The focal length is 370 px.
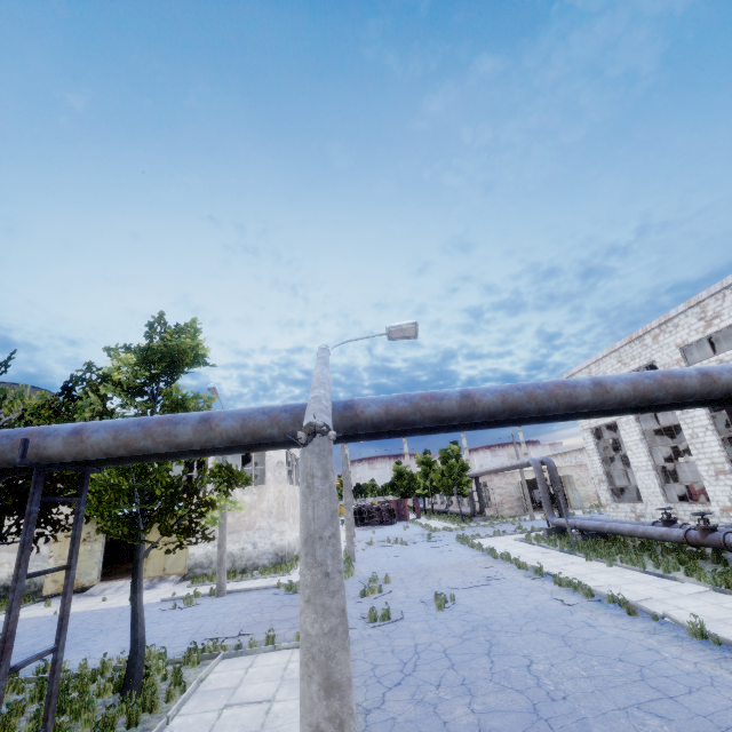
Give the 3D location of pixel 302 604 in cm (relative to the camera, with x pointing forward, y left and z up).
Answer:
(351, 61, -229)

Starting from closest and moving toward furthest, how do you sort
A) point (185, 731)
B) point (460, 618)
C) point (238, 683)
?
1. point (185, 731)
2. point (238, 683)
3. point (460, 618)

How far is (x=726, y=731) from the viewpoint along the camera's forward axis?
216 inches

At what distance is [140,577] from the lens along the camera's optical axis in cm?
938

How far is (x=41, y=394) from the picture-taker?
9.16 m

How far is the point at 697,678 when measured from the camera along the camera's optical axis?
6906 millimetres

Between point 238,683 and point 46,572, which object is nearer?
point 46,572

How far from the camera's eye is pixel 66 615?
5758 millimetres

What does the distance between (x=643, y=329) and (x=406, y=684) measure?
21.8 m

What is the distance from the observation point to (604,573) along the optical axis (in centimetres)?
1475

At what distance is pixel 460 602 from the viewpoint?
42.9 ft

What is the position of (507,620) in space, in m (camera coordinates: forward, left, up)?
(10.87, -4.19, -7.56)

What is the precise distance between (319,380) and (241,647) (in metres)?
10.1

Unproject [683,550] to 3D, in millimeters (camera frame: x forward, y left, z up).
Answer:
(14938, -12954, -7539)

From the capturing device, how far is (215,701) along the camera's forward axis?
8.00 m

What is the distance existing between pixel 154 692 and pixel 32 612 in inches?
713

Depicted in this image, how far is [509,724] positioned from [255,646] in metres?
7.44

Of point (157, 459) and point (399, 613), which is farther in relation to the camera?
point (399, 613)

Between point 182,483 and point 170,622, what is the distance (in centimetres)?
922

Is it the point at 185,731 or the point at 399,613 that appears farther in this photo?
the point at 399,613

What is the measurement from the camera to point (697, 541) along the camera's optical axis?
1417cm

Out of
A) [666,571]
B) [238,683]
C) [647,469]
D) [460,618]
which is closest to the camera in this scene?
[238,683]

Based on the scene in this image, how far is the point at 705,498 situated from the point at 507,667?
37.5 metres
